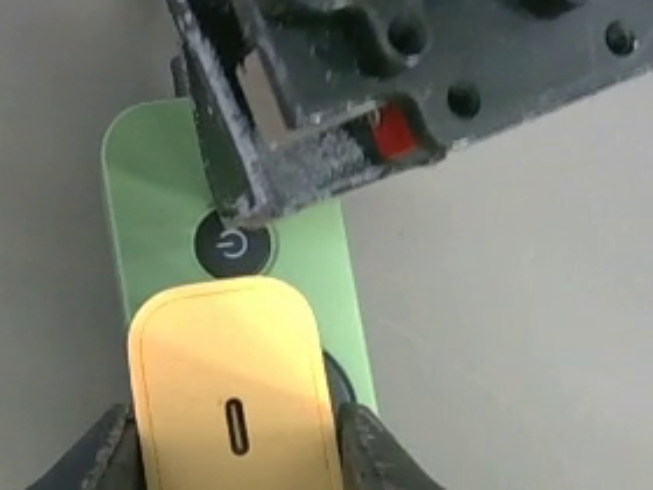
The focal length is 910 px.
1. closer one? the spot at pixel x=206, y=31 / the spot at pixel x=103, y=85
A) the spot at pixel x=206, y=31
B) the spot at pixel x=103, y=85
A
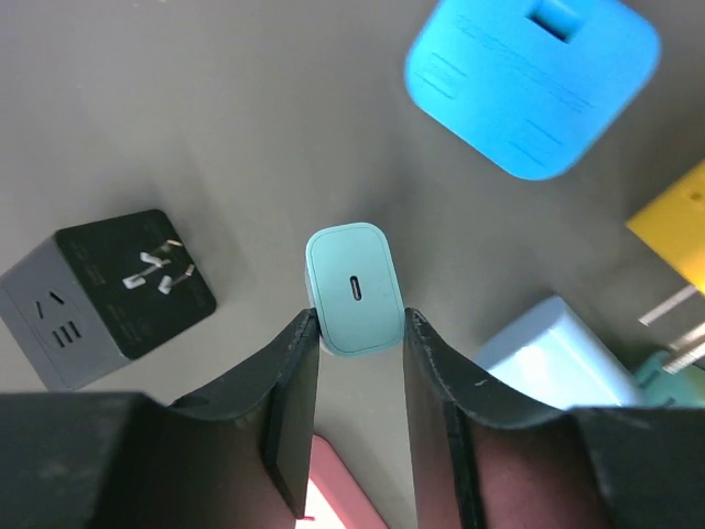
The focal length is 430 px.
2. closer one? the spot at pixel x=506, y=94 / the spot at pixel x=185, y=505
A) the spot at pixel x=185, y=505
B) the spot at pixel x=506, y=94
A
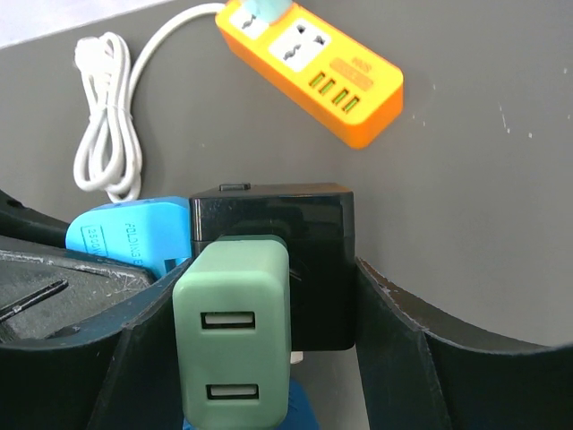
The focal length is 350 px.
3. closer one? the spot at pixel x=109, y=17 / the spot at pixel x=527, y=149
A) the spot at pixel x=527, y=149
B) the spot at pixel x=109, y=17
A
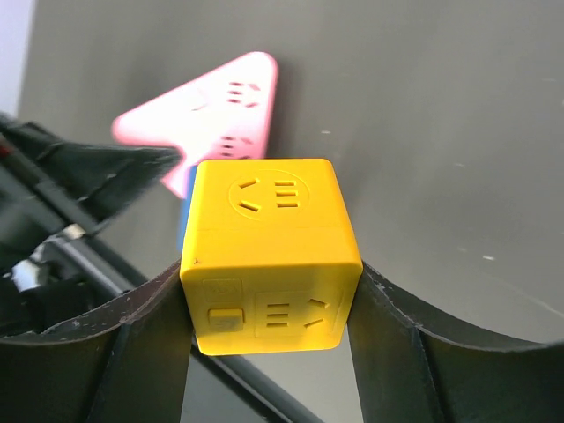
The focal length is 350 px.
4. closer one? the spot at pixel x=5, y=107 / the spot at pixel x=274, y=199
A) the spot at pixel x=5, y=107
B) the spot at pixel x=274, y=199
B
